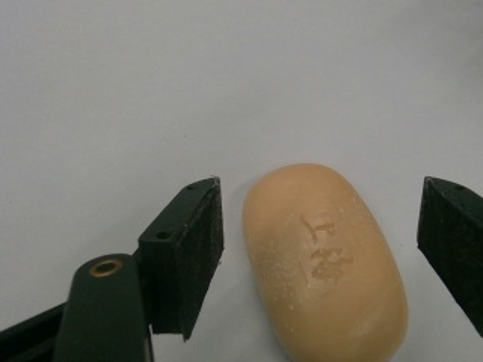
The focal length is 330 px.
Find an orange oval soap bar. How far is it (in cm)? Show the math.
Pixel: (325, 261)
Edge pixels: (260, 292), (387, 243)
Apparent size = sqrt((387 - 260)**2 + (292 - 243)**2) = 136 px
True size ~ 5.8 cm
Depth = focal length * true size / apparent size = 330 * 5.8 / 136 = 14.1 cm
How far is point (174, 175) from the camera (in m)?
0.172
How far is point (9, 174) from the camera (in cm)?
16.7
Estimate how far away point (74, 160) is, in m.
0.173
